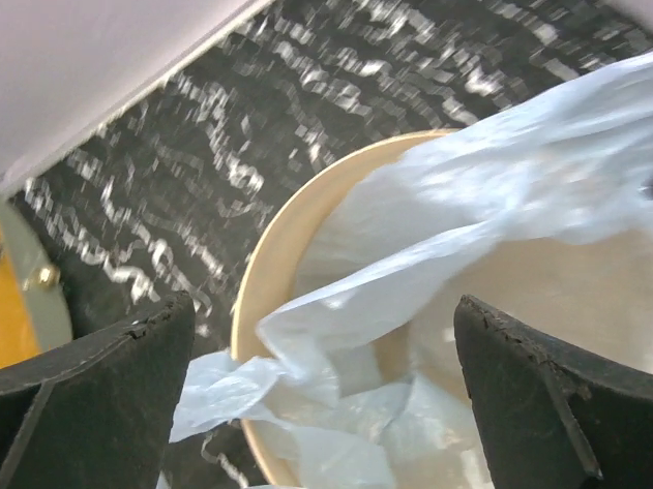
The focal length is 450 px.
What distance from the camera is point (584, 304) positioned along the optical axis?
0.27 m

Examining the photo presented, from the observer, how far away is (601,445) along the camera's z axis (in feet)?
0.22

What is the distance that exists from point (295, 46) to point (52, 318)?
431mm

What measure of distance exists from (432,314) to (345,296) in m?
0.15

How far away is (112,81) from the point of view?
0.55m

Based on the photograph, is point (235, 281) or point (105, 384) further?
point (235, 281)

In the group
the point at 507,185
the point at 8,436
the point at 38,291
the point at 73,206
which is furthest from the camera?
the point at 73,206

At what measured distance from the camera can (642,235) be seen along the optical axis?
0.764ft

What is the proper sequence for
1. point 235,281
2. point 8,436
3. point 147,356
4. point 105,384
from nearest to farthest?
point 8,436
point 105,384
point 147,356
point 235,281

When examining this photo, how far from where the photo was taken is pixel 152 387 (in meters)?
0.11

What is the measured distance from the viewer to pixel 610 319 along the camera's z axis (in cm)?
25.3

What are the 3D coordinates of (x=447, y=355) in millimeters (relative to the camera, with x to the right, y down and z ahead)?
(94, 86, 343)

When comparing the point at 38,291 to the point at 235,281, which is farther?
the point at 235,281

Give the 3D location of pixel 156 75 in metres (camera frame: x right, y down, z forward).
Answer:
(-0.217, -0.216, 0.573)

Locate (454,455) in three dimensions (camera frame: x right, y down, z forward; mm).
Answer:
(89, 146, 305)

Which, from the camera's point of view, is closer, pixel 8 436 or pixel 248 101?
pixel 8 436

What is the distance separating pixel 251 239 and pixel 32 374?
16.72 inches

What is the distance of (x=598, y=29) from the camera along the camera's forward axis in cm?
59.3

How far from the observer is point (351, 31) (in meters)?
0.59

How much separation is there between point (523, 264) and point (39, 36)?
502mm

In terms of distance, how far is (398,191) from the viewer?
0.23 meters

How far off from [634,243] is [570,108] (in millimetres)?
102

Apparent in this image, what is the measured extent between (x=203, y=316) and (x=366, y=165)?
288 millimetres
